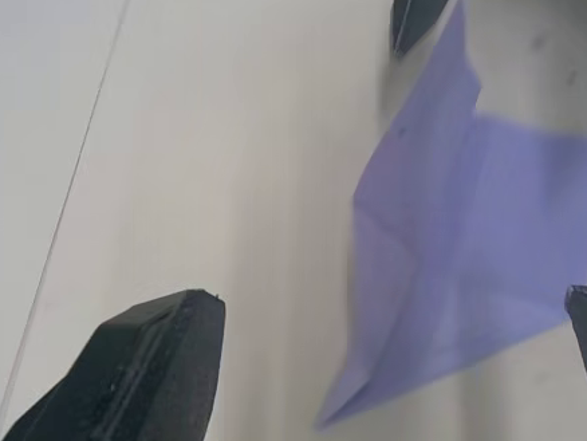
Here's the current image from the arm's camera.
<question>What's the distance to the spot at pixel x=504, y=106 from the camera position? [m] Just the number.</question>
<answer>0.207</answer>
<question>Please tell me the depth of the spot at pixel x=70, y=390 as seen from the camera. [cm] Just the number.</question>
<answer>6.4</answer>
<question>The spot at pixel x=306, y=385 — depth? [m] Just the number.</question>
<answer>0.187</answer>
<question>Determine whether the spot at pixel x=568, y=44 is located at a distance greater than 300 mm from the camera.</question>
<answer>No.</answer>
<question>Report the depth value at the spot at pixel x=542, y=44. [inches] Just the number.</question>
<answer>8.3</answer>
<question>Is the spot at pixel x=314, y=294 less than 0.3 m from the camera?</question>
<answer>Yes.</answer>
